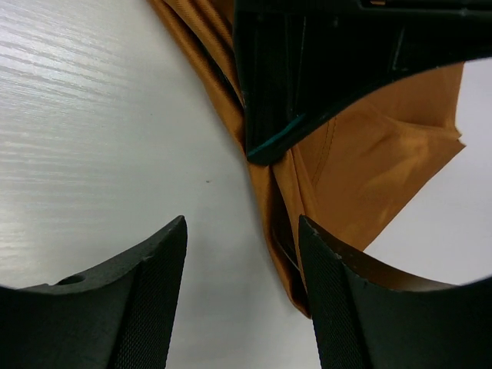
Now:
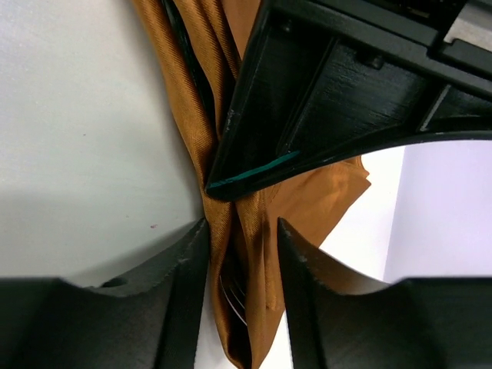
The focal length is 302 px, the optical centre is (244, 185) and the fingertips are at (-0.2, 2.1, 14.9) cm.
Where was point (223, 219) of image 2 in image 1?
[265, 181]
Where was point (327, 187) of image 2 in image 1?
[401, 154]
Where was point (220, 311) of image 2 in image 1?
[278, 262]
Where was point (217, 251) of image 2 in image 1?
[265, 209]
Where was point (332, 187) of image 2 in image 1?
[407, 153]
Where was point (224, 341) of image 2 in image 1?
[286, 288]
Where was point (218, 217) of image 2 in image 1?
[262, 179]
